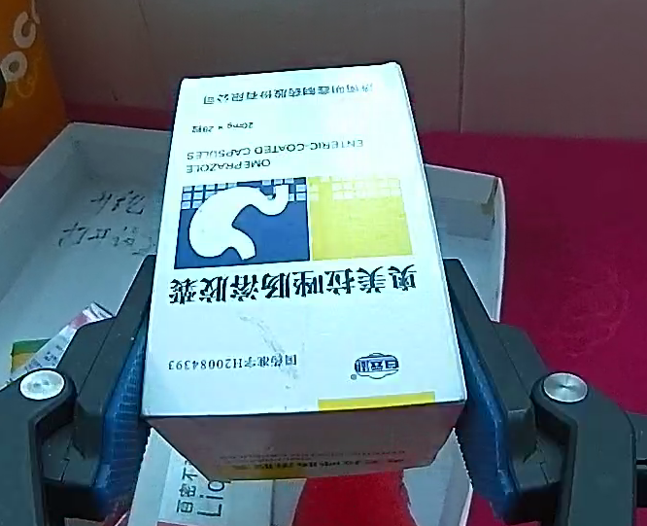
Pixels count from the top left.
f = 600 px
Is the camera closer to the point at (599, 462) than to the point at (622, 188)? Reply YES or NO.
YES
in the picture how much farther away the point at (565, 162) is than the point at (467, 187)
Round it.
About 5cm.
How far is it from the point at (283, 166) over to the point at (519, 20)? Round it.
Estimated: 24cm.
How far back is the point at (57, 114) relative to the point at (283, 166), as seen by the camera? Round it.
23cm, approximately.
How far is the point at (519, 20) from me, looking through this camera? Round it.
29cm or so.
